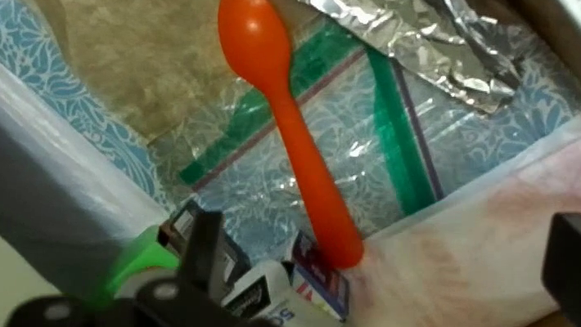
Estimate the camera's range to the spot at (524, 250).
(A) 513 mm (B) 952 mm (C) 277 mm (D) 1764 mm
C

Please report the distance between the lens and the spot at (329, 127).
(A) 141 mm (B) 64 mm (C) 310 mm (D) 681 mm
C

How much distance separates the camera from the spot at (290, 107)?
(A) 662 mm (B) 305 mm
B

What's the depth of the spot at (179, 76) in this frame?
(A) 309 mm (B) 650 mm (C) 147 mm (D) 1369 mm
A

